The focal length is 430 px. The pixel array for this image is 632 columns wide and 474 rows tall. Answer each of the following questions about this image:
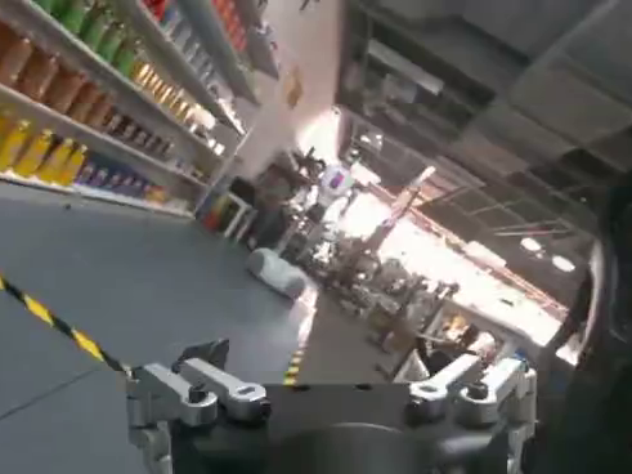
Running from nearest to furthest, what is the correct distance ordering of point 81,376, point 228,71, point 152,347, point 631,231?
point 631,231, point 81,376, point 152,347, point 228,71

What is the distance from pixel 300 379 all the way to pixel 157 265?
1.105 meters

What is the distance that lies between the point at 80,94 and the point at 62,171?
1.400ft

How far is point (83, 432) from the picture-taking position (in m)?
0.913

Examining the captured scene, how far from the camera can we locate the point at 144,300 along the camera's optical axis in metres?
1.913

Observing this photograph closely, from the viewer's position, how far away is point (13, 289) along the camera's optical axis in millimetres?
1289

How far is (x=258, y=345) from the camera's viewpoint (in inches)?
91.09

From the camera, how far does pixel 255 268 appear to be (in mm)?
4201

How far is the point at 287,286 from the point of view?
4204 mm

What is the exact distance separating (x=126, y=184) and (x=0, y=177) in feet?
4.064

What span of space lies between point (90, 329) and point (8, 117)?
1.073 m

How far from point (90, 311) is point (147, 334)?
21.8cm

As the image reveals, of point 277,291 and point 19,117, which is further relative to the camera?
point 277,291

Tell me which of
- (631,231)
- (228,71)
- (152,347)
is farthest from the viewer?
(228,71)

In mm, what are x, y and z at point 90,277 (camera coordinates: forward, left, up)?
(1763, 949, -171)

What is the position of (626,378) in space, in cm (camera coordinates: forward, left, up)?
(63.7, -46.4, -21.1)

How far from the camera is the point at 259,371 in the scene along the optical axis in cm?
195.6

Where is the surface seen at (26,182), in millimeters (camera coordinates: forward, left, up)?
(2035, 1413, 266)

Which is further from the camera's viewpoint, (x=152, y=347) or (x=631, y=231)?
(x=152, y=347)

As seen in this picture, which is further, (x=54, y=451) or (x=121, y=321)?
(x=121, y=321)

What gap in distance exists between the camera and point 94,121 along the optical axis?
2303mm

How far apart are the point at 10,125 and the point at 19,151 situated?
18.1 centimetres

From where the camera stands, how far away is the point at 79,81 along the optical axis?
2.023m
